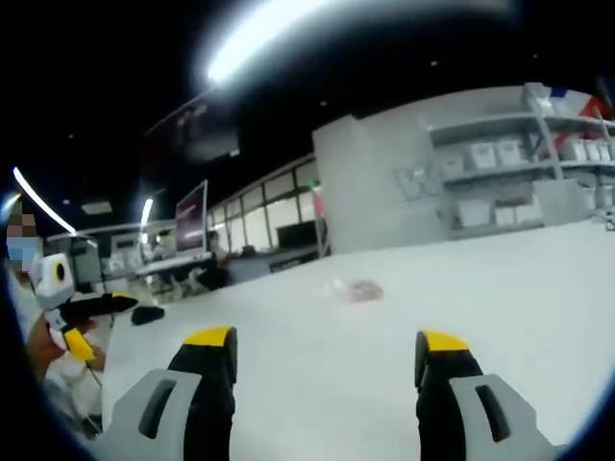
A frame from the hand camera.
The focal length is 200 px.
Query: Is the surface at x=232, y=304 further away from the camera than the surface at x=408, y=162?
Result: No.
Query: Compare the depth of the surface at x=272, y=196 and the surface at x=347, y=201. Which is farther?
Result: I think the surface at x=272, y=196.
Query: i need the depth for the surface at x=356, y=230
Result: Depth: 2.87 m.
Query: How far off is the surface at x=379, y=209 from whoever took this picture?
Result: Maybe 2.72 m.
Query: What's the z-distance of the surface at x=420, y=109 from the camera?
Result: 2.20 m, roughly.
